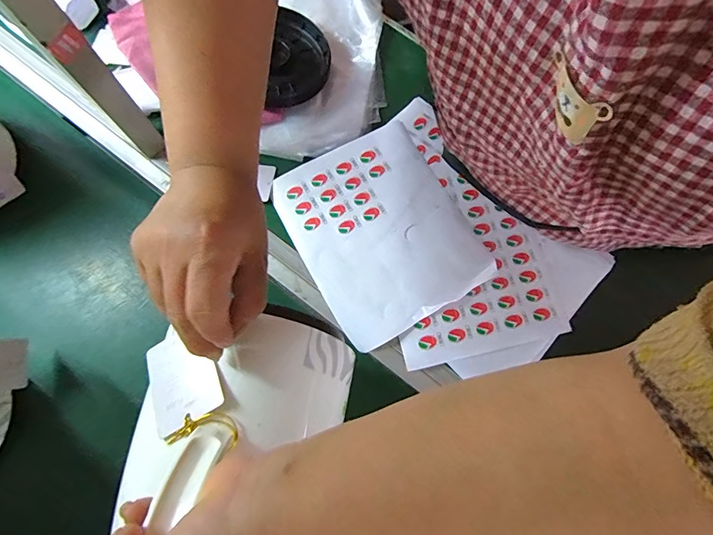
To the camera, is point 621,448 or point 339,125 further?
point 339,125

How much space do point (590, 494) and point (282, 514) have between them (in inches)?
5.01

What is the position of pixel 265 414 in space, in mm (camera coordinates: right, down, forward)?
(-61, 98, 268)

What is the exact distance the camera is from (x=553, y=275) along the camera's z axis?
46.2 cm

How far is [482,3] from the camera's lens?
0.785 feet

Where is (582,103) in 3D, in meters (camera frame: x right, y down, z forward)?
(0.116, -0.084, 0.207)

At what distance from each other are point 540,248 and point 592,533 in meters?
0.359

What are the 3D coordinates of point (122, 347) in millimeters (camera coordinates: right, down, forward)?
(-257, 88, 444)

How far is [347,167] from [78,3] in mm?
395

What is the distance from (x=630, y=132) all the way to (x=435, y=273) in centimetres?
25.3

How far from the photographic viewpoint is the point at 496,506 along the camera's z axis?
171 millimetres

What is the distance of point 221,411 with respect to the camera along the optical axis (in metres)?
0.262

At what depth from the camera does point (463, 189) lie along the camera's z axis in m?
0.485

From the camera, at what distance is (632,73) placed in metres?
0.181

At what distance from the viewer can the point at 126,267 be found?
0.465 metres

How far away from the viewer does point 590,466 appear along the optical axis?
16.5cm

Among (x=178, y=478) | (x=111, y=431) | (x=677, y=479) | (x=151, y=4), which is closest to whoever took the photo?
(x=677, y=479)

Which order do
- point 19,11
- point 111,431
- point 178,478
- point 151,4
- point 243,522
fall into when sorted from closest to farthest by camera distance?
point 243,522 < point 178,478 < point 151,4 < point 19,11 < point 111,431

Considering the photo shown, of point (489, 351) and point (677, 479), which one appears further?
point (489, 351)

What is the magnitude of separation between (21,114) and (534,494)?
2.196 ft

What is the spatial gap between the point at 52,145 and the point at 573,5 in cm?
59.2

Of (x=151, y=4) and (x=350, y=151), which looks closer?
(x=151, y=4)

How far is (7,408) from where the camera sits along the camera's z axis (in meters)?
0.407
